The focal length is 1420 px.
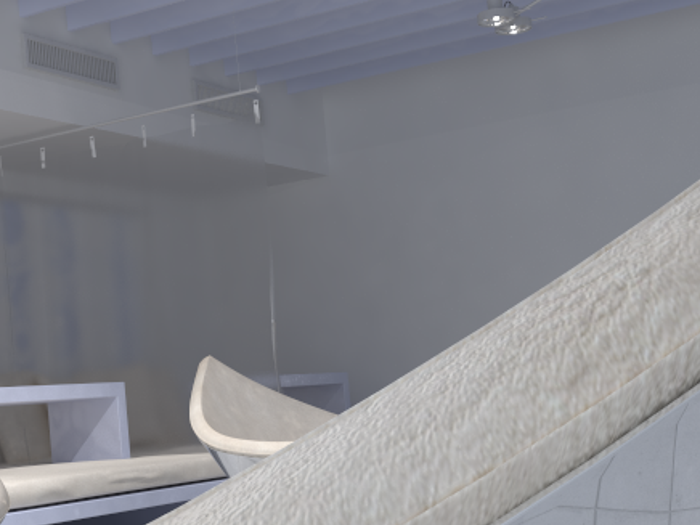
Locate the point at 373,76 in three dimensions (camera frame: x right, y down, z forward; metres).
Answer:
(0.14, -1.14, 8.91)

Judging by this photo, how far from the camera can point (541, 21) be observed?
26.1 feet

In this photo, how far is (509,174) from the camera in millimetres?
8466

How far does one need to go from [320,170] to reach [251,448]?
5.05m

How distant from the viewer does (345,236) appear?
29.3 feet

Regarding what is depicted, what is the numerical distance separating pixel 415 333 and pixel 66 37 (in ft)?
9.80

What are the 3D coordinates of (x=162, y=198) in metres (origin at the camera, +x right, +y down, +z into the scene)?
(-0.85, -0.29, 6.46)

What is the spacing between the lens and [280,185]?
361 inches

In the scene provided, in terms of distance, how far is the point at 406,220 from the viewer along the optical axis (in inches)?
345

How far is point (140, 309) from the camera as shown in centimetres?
650

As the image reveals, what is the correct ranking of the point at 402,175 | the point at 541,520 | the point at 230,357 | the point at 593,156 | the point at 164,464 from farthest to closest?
1. the point at 402,175
2. the point at 593,156
3. the point at 230,357
4. the point at 164,464
5. the point at 541,520

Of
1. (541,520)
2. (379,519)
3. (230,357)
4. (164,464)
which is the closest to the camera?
(379,519)

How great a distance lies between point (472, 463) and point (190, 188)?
240 inches

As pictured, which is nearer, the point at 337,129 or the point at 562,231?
the point at 562,231

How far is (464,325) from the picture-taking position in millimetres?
8551

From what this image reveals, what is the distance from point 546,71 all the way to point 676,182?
100 centimetres

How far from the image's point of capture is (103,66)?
7.00 m

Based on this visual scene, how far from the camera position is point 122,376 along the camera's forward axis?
656 cm

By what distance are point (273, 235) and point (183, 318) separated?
2.82 meters

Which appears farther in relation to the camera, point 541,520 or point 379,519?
point 541,520

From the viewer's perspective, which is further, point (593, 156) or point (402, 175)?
point (402, 175)

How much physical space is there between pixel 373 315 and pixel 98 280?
257 cm

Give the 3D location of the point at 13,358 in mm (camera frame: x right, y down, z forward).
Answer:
(-1648, 470, 6859)
